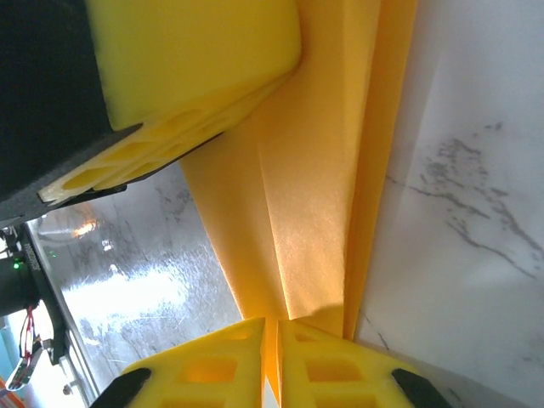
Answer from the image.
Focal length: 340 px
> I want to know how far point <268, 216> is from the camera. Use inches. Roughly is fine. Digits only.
4
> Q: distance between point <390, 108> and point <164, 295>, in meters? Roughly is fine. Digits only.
0.13
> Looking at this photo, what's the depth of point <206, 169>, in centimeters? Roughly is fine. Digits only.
11
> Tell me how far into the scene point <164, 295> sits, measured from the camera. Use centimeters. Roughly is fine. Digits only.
15
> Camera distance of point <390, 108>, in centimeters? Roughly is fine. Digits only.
6
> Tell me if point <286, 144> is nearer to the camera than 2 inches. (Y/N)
N.
